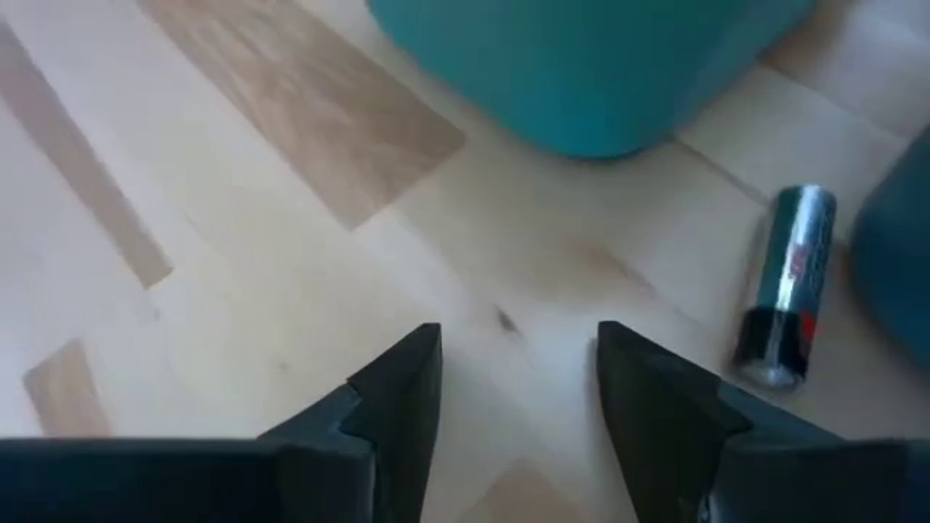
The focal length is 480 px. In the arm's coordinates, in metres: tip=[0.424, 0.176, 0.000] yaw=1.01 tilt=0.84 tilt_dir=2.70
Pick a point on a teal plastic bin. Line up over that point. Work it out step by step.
Teal plastic bin: pixel (589, 71)
Where the gripper would land: (515, 352)
Error right in the picture ~ 0.019 m
Error up in the picture ~ 0.049 m
Picture right, in the arm's axes = (cos(yaw), sin(yaw)) = (cos(1.01), sin(1.01)) = (0.532, 0.847)
Picture up, in the arm's axes = (-sin(yaw), cos(yaw)) = (-0.847, 0.532)
Move = error right * picture right + error up * picture up = 0.019 * (0.532, 0.847) + 0.049 * (-0.847, 0.532) = (-0.031, 0.042) m
Target = tip + move = (0.424, 0.176) + (-0.031, 0.042) = (0.393, 0.218) m
Distance to move = sqrt((-0.031)**2 + 0.042**2) = 0.052 m
Lined up to begin with (within 0.02 m)? 0.052 >= 0.02, so no
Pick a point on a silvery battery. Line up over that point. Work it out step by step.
Silvery battery: pixel (795, 233)
Where the gripper would land: (515, 352)
Error right in the picture ~ 0.068 m
Error up in the picture ~ 0.025 m
Picture right, in the arm's axes = (cos(yaw), sin(yaw)) = (cos(1.01), sin(1.01)) = (0.532, 0.847)
Picture up, in the arm's axes = (-sin(yaw), cos(yaw)) = (-0.847, 0.532)
Move = error right * picture right + error up * picture up = 0.068 * (0.532, 0.847) + 0.025 * (-0.847, 0.532) = (0.015, 0.071) m
Target = tip + move = (0.424, 0.176) + (0.015, 0.071) = (0.439, 0.247) m
Distance to move = sqrt(0.015**2 + 0.071**2) = 0.073 m
Lined up to begin with (within 0.02 m)? 0.073 >= 0.02, so no
